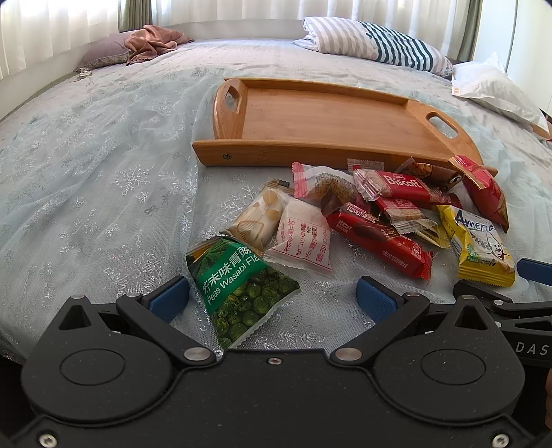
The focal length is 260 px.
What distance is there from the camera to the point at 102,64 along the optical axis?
0.830 meters

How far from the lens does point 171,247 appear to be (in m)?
0.157

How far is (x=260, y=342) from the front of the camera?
0.393ft

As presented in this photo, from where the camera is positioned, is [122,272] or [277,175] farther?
[277,175]

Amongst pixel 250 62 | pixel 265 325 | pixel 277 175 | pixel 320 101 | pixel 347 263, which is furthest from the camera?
pixel 250 62

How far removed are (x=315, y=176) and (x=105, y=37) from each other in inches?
57.39

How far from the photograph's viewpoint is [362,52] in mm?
999

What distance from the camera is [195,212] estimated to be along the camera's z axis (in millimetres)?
186

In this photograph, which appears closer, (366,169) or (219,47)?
(366,169)

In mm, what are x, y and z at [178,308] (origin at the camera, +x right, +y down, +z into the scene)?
(-50, 47, 121)

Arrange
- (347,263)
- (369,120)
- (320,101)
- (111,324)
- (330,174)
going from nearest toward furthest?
(111,324) → (347,263) → (330,174) → (369,120) → (320,101)

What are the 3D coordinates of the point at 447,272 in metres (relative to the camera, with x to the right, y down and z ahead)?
(0.126, 0.040, 0.154)

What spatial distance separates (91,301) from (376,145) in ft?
1.021

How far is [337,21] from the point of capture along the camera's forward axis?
1029mm

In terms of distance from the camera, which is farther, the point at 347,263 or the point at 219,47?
the point at 219,47

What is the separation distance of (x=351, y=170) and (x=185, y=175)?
5.60 inches

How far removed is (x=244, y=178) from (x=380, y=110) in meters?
0.292

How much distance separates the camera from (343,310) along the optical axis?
134mm

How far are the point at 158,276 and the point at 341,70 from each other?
791mm

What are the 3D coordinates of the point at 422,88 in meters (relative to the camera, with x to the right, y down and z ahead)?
(0.517, -0.456, 0.714)

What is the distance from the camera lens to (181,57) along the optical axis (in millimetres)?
763

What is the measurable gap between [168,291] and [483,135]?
0.629 metres

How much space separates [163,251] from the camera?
6.08 inches
